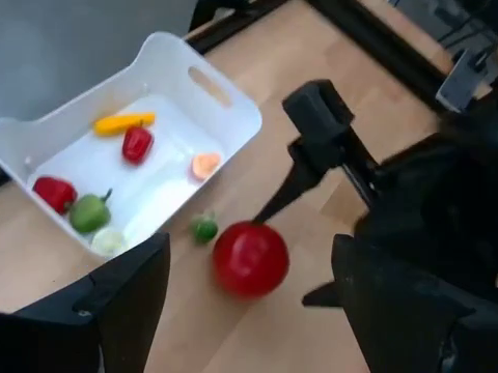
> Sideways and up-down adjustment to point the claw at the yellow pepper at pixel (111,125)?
124 millimeters left, 1 millimeter up
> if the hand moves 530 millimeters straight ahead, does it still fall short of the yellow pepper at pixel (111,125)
no
